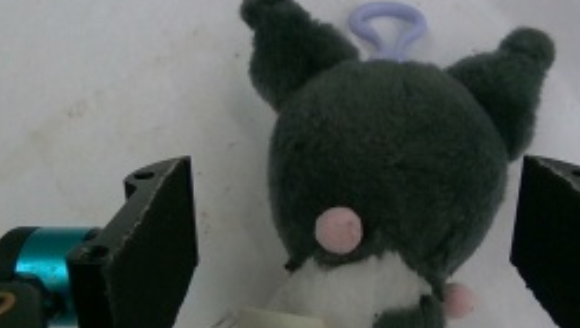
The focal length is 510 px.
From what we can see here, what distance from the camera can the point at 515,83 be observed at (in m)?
0.137

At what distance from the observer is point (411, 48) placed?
182 millimetres

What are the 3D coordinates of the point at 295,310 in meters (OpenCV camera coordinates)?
(0.001, 0.024, 0.084)

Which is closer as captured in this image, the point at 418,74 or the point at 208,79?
the point at 418,74

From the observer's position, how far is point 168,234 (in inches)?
3.70

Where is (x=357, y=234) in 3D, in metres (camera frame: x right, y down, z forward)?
(0.011, 0.012, 0.086)

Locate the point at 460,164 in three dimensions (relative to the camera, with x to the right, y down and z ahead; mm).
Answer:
(39, 0, 114)

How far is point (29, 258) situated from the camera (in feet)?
0.261

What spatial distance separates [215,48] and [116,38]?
1.56 inches

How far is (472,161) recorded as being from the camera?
4.13 inches

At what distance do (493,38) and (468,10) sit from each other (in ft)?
0.048

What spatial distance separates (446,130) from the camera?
0.115m

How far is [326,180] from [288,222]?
0.016 meters

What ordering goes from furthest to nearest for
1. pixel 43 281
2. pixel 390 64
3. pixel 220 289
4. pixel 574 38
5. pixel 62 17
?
1. pixel 62 17
2. pixel 574 38
3. pixel 220 289
4. pixel 390 64
5. pixel 43 281

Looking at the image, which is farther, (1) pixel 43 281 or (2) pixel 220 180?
(2) pixel 220 180

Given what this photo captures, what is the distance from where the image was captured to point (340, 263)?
3.42 inches

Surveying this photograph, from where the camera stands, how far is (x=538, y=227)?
0.091 metres

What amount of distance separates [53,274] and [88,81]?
130 millimetres

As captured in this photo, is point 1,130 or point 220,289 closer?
point 220,289

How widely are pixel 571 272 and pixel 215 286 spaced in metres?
0.104

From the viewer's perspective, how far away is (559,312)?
0.084 metres

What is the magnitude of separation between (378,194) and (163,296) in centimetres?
4.7

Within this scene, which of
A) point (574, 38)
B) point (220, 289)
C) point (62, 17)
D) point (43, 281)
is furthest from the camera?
point (62, 17)
